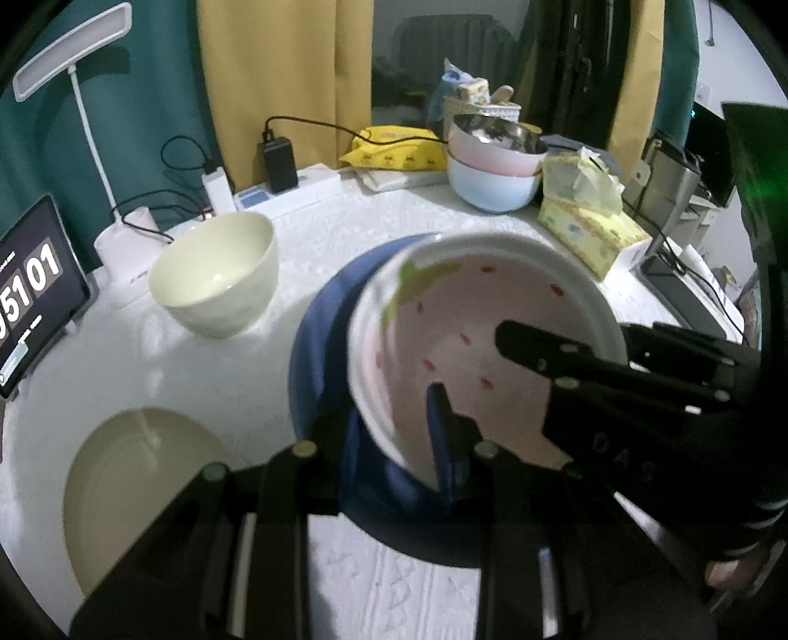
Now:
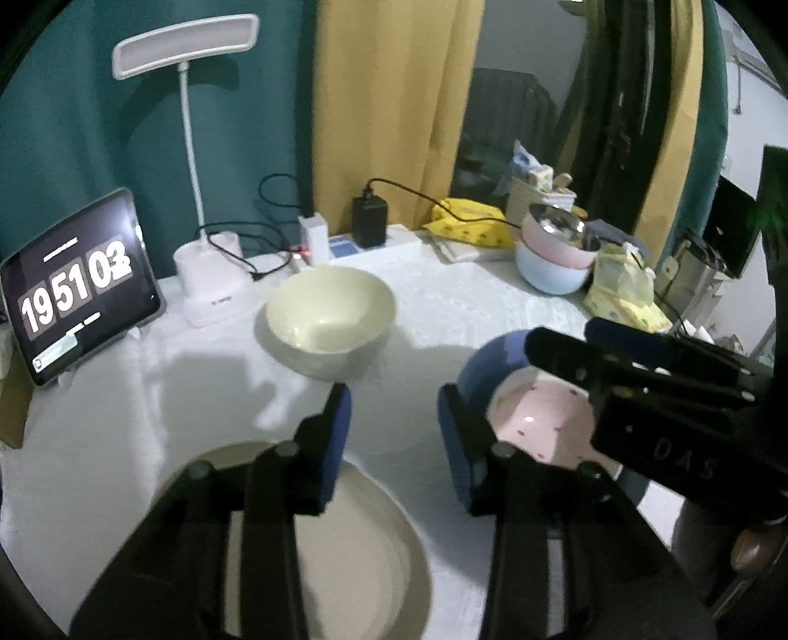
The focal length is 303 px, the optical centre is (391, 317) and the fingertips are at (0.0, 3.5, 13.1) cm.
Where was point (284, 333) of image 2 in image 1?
[172, 295]
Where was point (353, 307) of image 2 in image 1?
[245, 256]
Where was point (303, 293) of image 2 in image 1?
[192, 249]
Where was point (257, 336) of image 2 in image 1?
[161, 305]
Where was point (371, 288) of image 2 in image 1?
[260, 230]
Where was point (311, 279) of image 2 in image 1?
[199, 234]
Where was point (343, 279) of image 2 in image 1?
[230, 227]
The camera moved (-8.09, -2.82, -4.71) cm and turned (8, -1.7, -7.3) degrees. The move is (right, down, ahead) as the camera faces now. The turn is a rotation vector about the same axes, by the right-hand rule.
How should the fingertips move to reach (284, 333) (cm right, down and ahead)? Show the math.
In image 1: (172, 295)
Lens distortion: too large to triangulate
Estimated depth ≈ 27.7 cm
Right of the camera ≈ -10.2 cm
Down from the camera ≈ 1.5 cm
Offset = (right, down, depth) - fingertips = (-10.2, 1.5, 27.7) - (0.0, 3.5, 13.1) = (-10.2, -2.0, 14.6) cm
Would the fingertips close on that exact spot? no
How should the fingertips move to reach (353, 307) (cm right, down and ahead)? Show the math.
In image 1: (245, 256)
Lens distortion: too large to triangulate
Estimated depth ≈ 32.3 cm
Right of the camera = (x - centre x) * depth / focal length = (353 - 391) * 32.3 / 303 = -4.1 cm
Down from the camera = (y - centre y) * depth / focal length = (307 - 317) * 32.3 / 303 = -1.1 cm
Offset = (right, down, depth) - fingertips = (-4.1, -1.1, 32.3) - (0.0, 3.5, 13.1) = (-4.1, -4.6, 19.2) cm
Would the fingertips close on that exact spot? no
